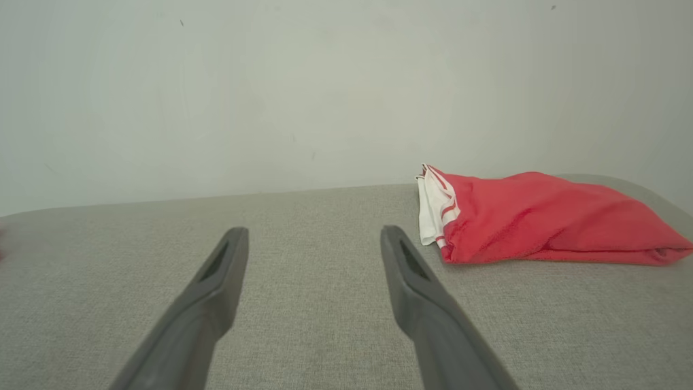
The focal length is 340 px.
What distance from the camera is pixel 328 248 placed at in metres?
0.317

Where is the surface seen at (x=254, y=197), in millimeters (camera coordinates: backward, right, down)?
(-446, -125, 2)

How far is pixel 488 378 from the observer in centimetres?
6.2

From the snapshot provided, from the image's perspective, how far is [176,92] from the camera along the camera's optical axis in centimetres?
54.6

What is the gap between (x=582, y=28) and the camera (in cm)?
47.7

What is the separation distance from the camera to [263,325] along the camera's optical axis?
243 millimetres

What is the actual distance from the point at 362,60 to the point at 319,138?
141 mm

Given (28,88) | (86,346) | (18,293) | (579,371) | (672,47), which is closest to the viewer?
(579,371)

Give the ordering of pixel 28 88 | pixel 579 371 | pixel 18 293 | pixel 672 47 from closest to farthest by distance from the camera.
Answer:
pixel 579 371 < pixel 18 293 < pixel 672 47 < pixel 28 88

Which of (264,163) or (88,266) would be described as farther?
(264,163)

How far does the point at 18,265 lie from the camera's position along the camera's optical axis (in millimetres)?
340

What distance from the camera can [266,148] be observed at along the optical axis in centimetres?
58.4

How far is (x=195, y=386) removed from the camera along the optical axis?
0.211ft

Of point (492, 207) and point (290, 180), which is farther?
point (290, 180)

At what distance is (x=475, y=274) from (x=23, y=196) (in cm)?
89.0

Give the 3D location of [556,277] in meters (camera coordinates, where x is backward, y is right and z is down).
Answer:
(-0.269, 0.165, 0.065)

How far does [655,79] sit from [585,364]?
0.505 meters

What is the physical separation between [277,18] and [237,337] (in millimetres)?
447

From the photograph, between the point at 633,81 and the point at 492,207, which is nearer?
the point at 492,207

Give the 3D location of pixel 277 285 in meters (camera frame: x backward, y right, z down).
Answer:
(-0.277, -0.058, 0.076)

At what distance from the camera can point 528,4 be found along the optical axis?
0.468m

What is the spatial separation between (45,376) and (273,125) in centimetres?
43.8

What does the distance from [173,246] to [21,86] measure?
531 mm
